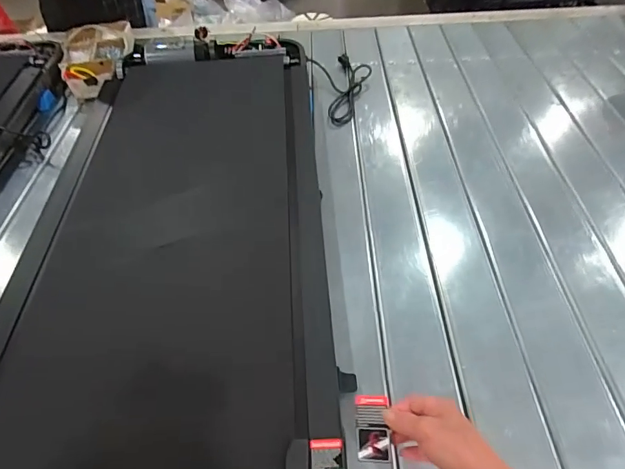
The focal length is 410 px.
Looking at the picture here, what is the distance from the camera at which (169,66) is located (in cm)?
107.1

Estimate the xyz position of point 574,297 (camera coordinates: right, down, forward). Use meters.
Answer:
(0.418, 0.101, 0.654)

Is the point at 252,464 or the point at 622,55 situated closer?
the point at 252,464

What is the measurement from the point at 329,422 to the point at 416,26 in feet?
4.17

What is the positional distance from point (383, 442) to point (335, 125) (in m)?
0.74

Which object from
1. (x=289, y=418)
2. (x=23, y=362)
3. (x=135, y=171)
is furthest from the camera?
(x=135, y=171)

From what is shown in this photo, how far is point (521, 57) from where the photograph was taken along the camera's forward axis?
3.756ft

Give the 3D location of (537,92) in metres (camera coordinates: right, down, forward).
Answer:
(0.574, -0.363, 1.043)

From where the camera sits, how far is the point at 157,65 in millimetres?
1064

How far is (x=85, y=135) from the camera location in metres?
0.88

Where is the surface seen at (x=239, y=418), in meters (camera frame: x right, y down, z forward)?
(-0.092, 0.231, 0.514)

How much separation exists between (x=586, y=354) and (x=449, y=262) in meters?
0.23

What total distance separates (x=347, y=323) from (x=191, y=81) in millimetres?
822

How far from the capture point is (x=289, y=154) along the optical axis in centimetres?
79.4

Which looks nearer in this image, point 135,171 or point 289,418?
point 289,418

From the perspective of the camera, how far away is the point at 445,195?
82.5cm

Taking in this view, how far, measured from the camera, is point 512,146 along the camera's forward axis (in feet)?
3.02

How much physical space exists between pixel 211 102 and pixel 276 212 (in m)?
0.60

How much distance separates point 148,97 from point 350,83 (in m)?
0.53

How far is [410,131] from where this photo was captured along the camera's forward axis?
97.2 cm

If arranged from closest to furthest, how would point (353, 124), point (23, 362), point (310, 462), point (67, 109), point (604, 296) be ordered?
point (310, 462) < point (23, 362) < point (604, 296) < point (353, 124) < point (67, 109)

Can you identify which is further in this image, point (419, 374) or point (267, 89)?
point (267, 89)

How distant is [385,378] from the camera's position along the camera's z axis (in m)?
0.58
